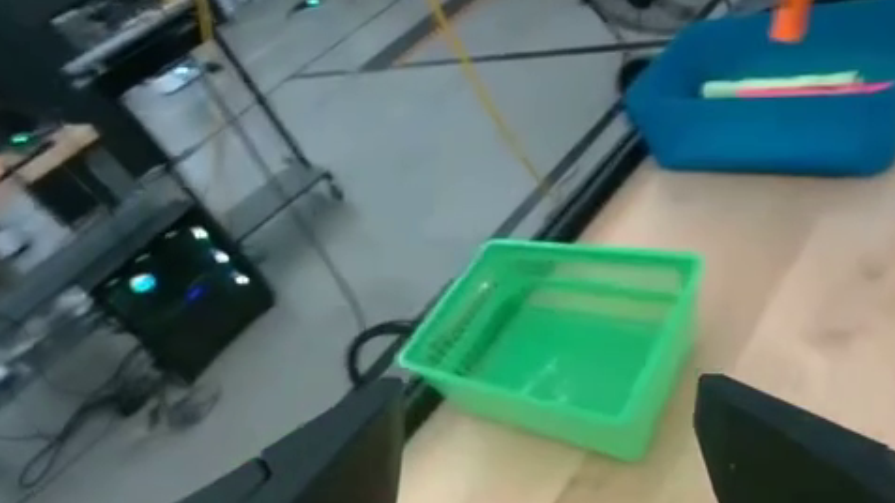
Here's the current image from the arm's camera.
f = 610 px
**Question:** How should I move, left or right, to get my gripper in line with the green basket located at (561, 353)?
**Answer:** right

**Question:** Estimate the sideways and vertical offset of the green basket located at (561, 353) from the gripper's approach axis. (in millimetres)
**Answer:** right 35 / down 114

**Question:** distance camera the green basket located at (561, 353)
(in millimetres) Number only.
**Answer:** 386

